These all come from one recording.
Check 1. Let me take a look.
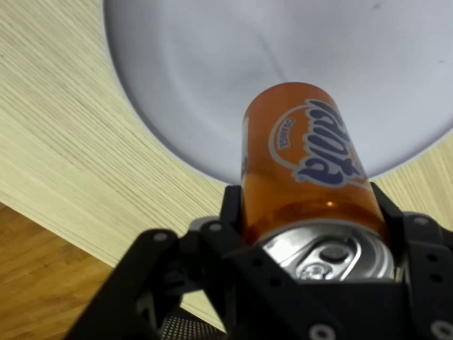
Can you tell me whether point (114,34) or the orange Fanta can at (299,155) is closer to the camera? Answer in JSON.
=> {"value": "orange Fanta can at (299,155)"}
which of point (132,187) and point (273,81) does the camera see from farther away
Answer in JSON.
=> {"value": "point (132,187)"}
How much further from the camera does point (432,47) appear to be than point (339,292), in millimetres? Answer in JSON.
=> {"value_mm": 141}
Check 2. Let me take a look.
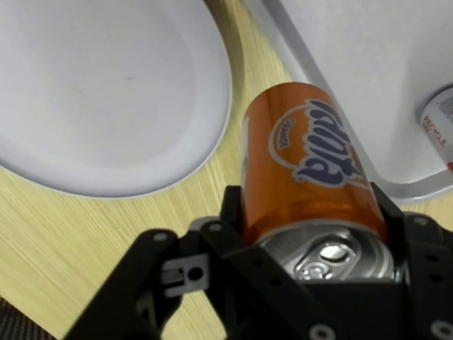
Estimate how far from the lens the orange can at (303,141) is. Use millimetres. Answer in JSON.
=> {"value_mm": 146}
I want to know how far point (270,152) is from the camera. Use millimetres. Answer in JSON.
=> {"value_mm": 148}
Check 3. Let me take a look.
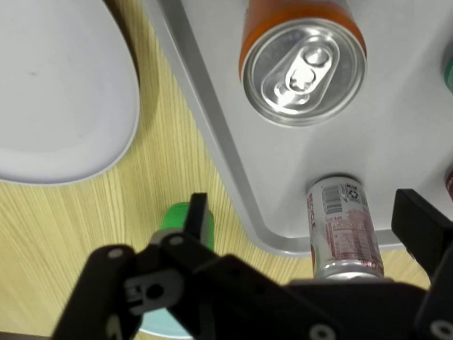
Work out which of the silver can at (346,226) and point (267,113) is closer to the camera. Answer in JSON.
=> {"value": "point (267,113)"}
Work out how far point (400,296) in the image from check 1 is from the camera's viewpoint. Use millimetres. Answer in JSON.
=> {"value_mm": 87}
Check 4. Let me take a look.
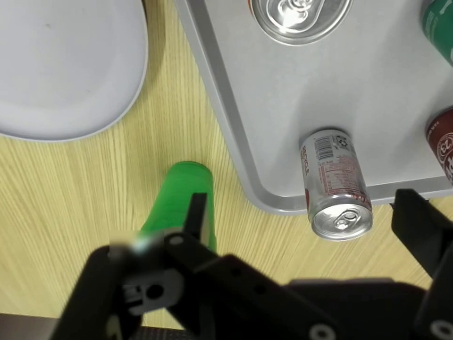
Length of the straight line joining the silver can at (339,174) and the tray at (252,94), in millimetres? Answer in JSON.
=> {"value_mm": 114}
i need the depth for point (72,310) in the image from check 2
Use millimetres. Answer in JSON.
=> {"value_mm": 587}
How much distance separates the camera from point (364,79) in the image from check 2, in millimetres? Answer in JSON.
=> {"value_mm": 295}
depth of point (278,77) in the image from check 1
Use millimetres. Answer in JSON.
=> {"value_mm": 245}
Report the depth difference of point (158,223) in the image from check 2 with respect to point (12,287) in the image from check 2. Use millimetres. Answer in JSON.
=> {"value_mm": -106}
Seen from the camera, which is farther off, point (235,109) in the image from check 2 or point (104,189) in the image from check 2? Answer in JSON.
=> {"value": "point (104,189) in the image from check 2"}
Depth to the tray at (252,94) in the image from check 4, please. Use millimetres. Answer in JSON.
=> {"value_mm": 338}
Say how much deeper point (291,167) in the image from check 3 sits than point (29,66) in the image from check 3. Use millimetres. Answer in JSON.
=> {"value_mm": 53}
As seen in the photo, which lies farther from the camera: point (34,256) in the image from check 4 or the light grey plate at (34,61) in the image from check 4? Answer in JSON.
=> {"value": "point (34,256) in the image from check 4"}
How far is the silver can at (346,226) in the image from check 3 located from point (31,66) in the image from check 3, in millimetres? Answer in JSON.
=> {"value_mm": 286}
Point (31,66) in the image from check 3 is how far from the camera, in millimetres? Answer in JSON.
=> {"value_mm": 278}
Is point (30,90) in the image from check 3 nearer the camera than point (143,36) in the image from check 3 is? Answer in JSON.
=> {"value": false}
